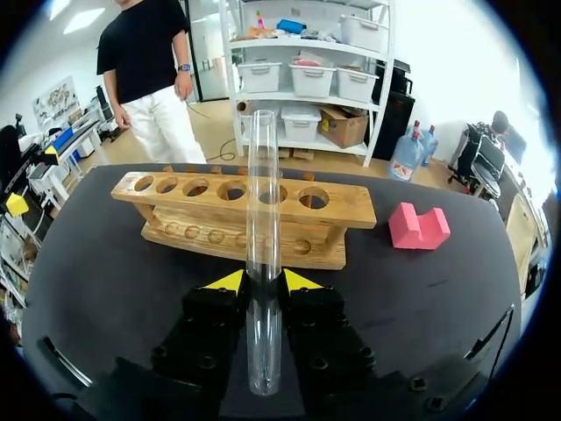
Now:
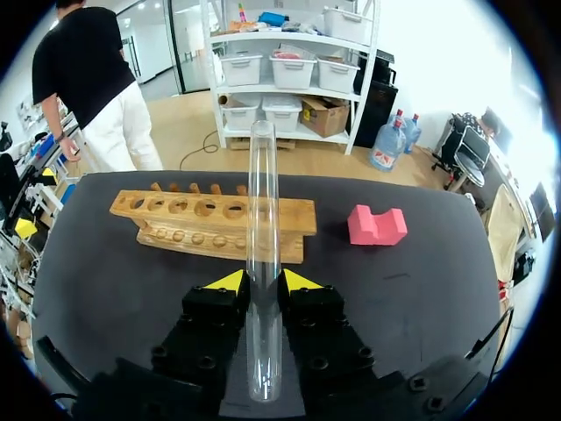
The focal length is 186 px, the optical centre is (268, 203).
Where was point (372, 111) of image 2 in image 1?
[390, 122]
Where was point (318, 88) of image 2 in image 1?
[337, 97]
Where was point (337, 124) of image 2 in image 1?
[356, 135]
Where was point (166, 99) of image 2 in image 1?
hidden
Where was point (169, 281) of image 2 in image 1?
[176, 287]
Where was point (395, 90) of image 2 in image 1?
[412, 100]
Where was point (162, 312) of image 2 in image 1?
[164, 324]
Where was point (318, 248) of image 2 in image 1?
[360, 252]
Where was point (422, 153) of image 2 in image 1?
[438, 165]
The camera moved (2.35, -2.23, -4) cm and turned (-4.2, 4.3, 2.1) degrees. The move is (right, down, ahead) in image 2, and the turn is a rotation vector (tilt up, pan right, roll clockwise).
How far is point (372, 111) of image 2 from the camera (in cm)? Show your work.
Same point in image 1: (390, 122)
Lens distortion: too large to triangulate
Depth by eye ≈ 131.6 cm
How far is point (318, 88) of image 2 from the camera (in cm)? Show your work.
Same point in image 1: (337, 97)
Lens distortion: too large to triangulate
Depth by eye ≈ 111.4 cm
